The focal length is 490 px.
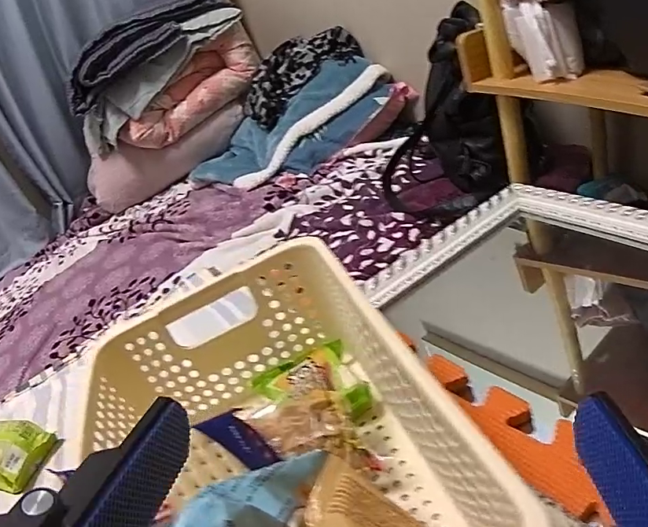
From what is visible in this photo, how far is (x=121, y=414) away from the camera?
31.6cm

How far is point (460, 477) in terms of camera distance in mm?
194

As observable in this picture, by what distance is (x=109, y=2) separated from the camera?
149.0 cm

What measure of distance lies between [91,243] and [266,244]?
697 millimetres

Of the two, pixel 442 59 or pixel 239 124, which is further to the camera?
pixel 239 124

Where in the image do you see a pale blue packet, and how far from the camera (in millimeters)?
(233, 520), 173 millimeters

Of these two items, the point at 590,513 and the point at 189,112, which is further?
the point at 189,112

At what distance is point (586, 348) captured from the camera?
320 millimetres

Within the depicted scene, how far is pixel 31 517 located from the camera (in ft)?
0.205

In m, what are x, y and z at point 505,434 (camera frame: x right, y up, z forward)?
(0.110, -0.107, 0.272)

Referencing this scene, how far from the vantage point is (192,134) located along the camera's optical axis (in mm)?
1372

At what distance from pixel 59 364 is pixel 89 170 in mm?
1047

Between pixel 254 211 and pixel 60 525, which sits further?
pixel 254 211

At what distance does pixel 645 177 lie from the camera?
0.692m

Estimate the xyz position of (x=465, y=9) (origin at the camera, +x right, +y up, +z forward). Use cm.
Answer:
(22.6, 42.4, 70.3)

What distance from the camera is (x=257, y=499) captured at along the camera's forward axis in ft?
0.617

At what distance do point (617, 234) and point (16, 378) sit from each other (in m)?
1.009

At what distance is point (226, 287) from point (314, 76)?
1002mm
